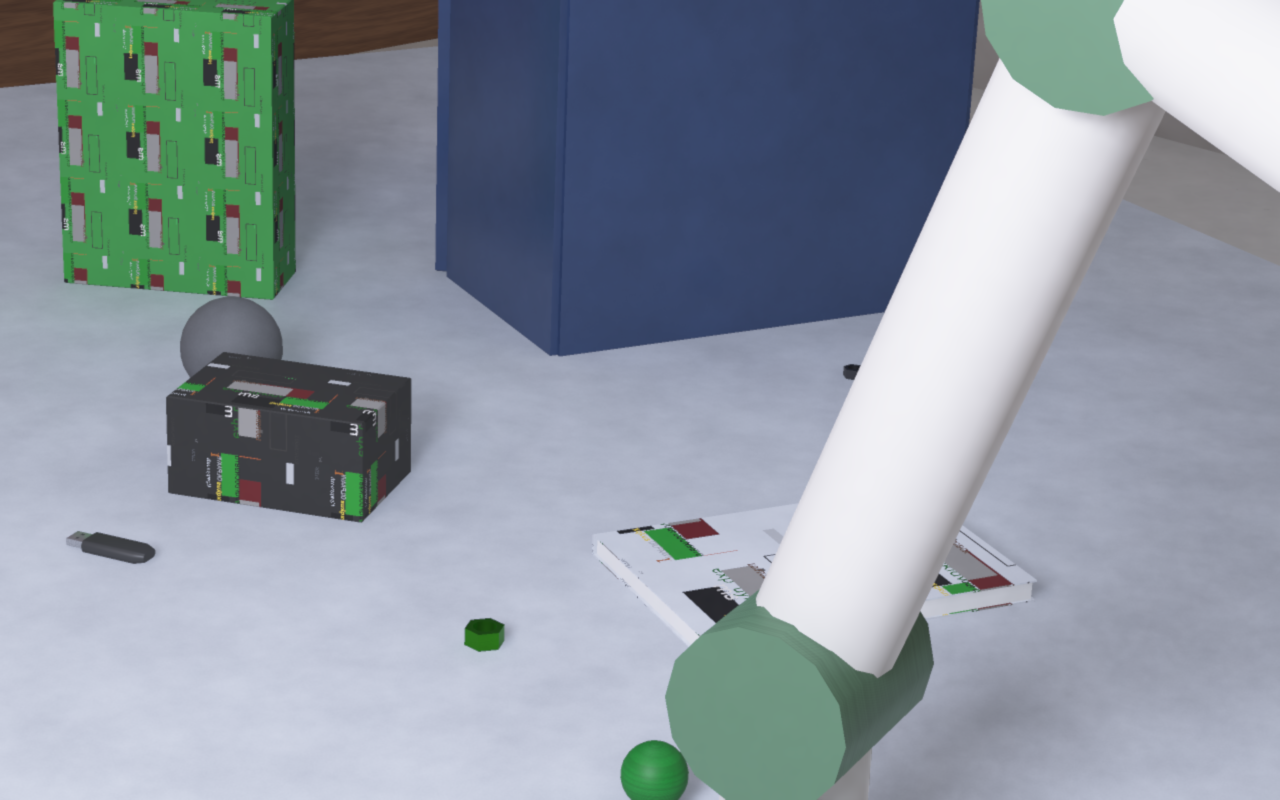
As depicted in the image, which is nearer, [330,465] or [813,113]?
[330,465]

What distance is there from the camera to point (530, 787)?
132.0cm

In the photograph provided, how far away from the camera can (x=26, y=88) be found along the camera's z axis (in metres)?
2.49

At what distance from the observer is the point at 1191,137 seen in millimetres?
5297

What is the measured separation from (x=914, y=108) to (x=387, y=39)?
3.94 m

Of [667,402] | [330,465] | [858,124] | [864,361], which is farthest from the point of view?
[858,124]

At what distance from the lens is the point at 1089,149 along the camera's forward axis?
3.280 feet

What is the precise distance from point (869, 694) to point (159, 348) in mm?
868

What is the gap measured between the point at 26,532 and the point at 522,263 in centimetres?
46.1

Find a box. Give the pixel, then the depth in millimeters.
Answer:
[177,144], 1936 millimeters

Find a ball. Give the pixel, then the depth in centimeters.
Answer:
[654, 772], 128.7 centimeters

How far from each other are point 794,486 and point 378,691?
1.224 ft

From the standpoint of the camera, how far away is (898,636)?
3.686ft

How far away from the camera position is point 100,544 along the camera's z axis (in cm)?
154.5

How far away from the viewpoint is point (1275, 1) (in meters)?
0.91

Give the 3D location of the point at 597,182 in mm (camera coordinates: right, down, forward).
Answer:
(-29, -148, 1850)

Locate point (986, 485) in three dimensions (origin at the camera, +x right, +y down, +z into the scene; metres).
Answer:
(0.216, 0.053, 1.697)

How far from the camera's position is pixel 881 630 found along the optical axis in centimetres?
111.4

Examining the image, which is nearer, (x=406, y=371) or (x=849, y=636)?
(x=849, y=636)
